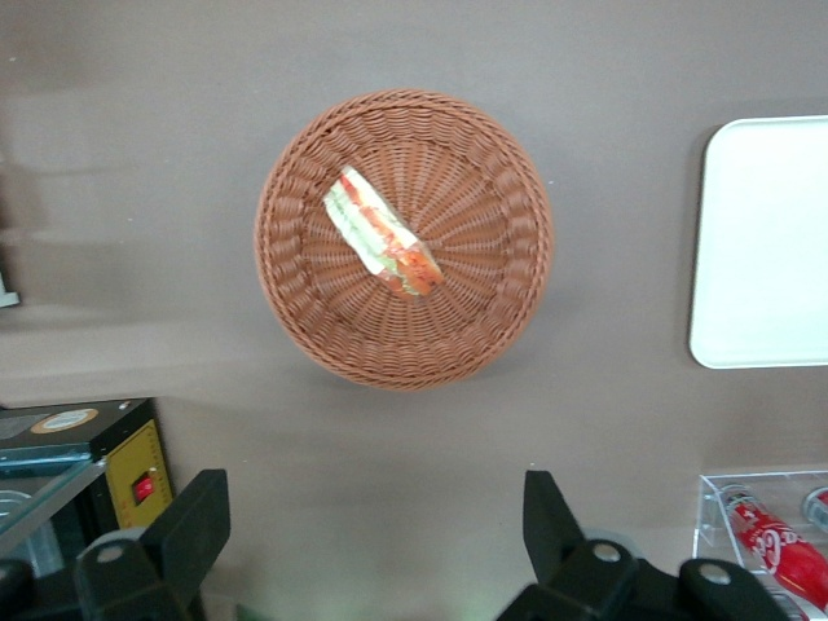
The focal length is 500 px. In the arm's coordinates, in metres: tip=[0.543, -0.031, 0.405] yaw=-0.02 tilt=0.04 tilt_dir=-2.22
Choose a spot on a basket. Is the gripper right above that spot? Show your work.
Basket: at (311, 324)
Spot straight below the gripper: (412, 295)
Gap right in the image ≈ -0.104 m
Gap up in the image ≈ -0.026 m
Image right, in the arm's axes = (cos(yaw), sin(yaw)) = (cos(-0.02), sin(-0.02)) = (1.000, -0.020)
Image up, in the arm's axes = (-sin(yaw), cos(yaw)) = (0.020, 1.000)
Move = gap right × image right + gap up × image up = -0.104 × (1.000, -0.020) + (-0.026) × (0.020, 1.000) = (-0.105, -0.024) m
Goal = tip + move = (0.543, -0.031) + (-0.105, -0.024) = (0.438, -0.055) m
Distance to move = √((-0.105)² + (-0.024)²) = 0.108 m
Lined up (within 0.02 m)? 0.108 ≥ 0.02, so no
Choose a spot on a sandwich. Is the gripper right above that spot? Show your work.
Sandwich: at (383, 236)
Spot straight below the gripper: (412, 295)
Gap right in the image ≈ -0.022 m
Gap up in the image ≈ 0.067 m
Image right, in the arm's axes = (cos(yaw), sin(yaw)) = (cos(-0.02), sin(-0.02)) = (1.000, -0.020)
Image up, in the arm's axes = (-sin(yaw), cos(yaw)) = (0.020, 1.000)
Move = gap right × image right + gap up × image up = -0.022 × (1.000, -0.020) + 0.067 × (0.020, 1.000) = (-0.021, 0.067) m
Goal = tip + move = (0.543, -0.031) + (-0.021, 0.067) = (0.522, 0.036) m
Distance to move = √((-0.021)² + 0.067²) = 0.070 m
Lined up (within 0.02 m)? 0.070 ≥ 0.02, so no
